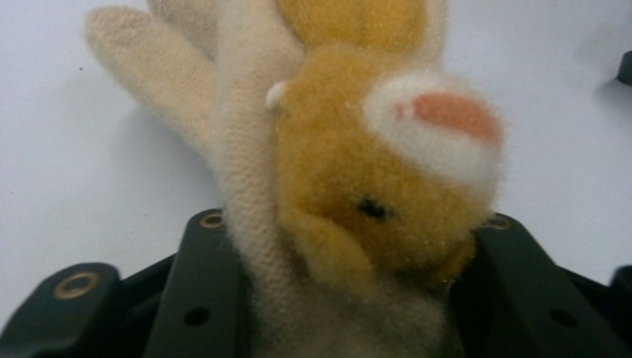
how far away is point (535, 30) from the camera in this shot
(in meters)
Answer: 0.15
How far into the scene is point (134, 182), counting from the camera? (in meters)
Answer: 0.11
From the viewpoint of this shot, is point (78, 133) under 0.062m away? True or false?
Answer: False.
At what distance from the camera does point (529, 149) appear? (in meters)
Answer: 0.13
